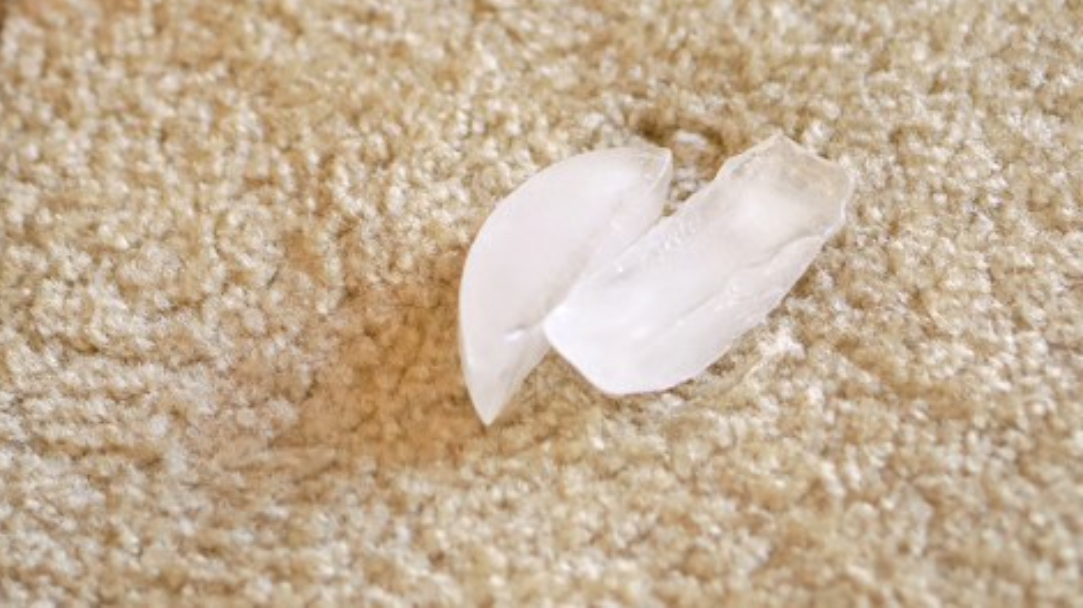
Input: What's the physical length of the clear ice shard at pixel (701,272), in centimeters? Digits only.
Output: 5.5
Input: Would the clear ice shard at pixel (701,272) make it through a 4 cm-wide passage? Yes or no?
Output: Yes.
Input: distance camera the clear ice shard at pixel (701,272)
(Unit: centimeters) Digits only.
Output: 46.5
